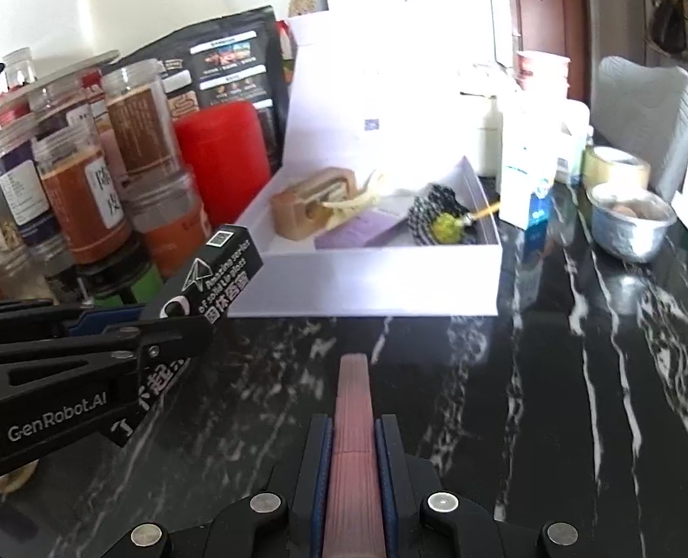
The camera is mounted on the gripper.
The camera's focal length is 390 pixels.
Prompt: What is the direct line distance between the spot at pixel (83, 231) and the spot at pixel (457, 185)? Report lengths in centimeters. No need to be exact.
Response: 40 cm.

Prompt: camera to the spot at pixel (435, 232) longer than camera to the spot at pixel (457, 185)? (yes/no)
Response: No.

Prompt: Please estimate how far the spot at pixel (123, 271) lies from the spot at pixel (480, 468). Report lengths in centimeters. No need to be exact.
Response: 30 cm.

